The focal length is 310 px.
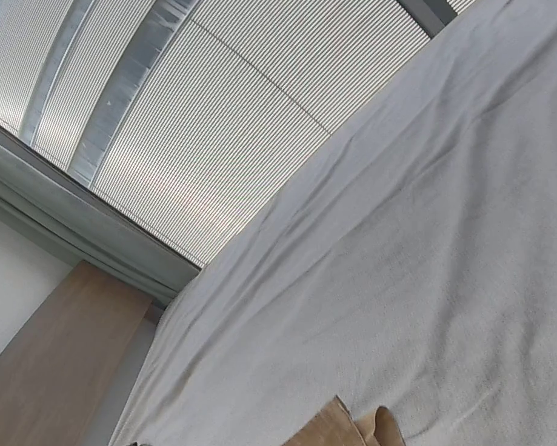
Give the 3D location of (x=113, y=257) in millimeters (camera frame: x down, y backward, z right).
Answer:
(126, -1289, -728)

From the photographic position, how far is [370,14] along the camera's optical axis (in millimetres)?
1016

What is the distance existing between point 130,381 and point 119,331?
0.713ft

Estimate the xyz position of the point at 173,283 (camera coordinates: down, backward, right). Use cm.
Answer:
(26.1, -135.5, -47.4)

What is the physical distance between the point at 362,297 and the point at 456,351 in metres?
0.139

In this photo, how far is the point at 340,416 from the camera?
206 millimetres

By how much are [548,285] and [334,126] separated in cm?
107.8

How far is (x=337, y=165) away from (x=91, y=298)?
44.55 inches

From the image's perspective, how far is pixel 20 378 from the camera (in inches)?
30.28

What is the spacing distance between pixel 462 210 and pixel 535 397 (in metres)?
0.200

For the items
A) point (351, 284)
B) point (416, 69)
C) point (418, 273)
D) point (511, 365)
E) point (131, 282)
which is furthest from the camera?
point (131, 282)

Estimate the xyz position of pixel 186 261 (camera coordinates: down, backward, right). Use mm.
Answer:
(165, -1393, -417)

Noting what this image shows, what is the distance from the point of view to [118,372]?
104.5cm

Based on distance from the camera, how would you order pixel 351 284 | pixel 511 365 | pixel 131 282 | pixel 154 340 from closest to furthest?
pixel 511 365 < pixel 351 284 < pixel 154 340 < pixel 131 282

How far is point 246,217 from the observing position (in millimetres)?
1317

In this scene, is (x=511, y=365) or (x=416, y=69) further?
(x=416, y=69)

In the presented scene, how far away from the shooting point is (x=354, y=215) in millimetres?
479

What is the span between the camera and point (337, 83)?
1.113 m

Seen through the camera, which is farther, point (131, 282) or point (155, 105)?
point (131, 282)

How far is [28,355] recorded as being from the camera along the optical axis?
0.847m

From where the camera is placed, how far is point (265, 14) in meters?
1.033

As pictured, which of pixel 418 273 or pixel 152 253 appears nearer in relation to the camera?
pixel 418 273

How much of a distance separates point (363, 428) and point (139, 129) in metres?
1.298
